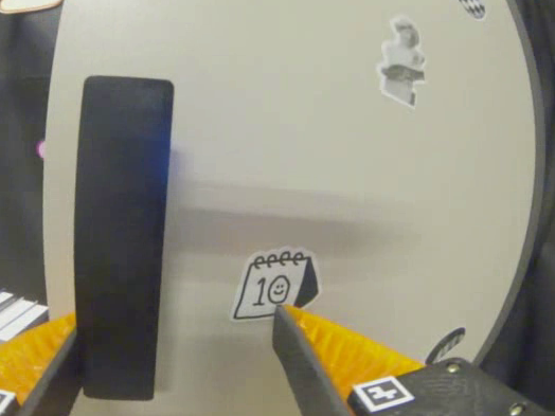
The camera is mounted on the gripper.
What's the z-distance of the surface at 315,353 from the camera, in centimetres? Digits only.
11.4
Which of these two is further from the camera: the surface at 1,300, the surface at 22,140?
surface at 22,140
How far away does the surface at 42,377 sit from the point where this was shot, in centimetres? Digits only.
7.6
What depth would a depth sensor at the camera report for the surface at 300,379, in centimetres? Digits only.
11.6
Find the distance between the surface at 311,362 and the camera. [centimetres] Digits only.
10.8
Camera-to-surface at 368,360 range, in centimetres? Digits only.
10.9
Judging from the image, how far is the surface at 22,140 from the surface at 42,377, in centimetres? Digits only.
72.6
